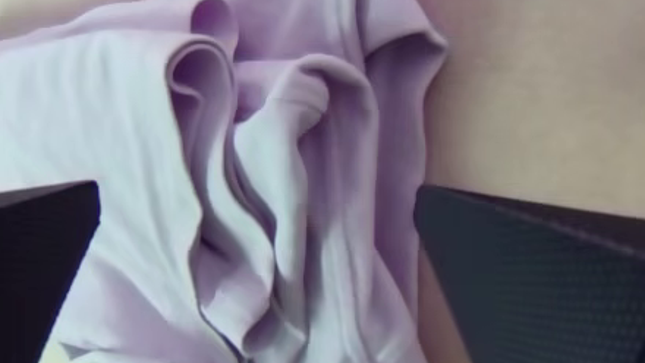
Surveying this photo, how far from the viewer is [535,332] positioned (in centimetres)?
7.2

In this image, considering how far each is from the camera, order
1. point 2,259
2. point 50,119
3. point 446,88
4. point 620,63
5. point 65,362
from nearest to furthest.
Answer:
point 2,259 → point 620,63 → point 446,88 → point 50,119 → point 65,362

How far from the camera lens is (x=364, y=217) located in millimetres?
151

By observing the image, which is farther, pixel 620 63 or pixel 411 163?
pixel 411 163

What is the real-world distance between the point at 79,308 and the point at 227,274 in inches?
4.16

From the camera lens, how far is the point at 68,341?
23.7cm

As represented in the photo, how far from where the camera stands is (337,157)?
0.149 m

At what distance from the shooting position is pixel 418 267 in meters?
0.169

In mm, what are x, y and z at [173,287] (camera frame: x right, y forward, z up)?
(-58, 194, -44)

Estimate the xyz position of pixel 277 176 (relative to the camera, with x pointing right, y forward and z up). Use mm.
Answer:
(-12, 142, 1)

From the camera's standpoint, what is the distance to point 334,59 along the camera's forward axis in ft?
0.460

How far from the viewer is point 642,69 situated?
5.00 inches

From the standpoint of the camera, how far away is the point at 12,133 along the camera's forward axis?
0.218 m

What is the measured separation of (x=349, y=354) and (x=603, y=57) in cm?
12.0

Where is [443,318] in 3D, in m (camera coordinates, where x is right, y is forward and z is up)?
(0.043, 0.172, -0.050)

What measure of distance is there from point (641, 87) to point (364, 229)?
95 mm

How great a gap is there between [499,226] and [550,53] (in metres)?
0.084

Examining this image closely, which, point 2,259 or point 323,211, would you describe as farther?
point 323,211

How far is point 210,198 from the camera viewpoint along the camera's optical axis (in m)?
0.160

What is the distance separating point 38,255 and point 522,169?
0.441ft

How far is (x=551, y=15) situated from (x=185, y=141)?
4.82 inches

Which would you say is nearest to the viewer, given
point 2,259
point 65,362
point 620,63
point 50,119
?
point 2,259

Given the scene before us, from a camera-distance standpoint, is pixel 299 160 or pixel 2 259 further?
pixel 299 160
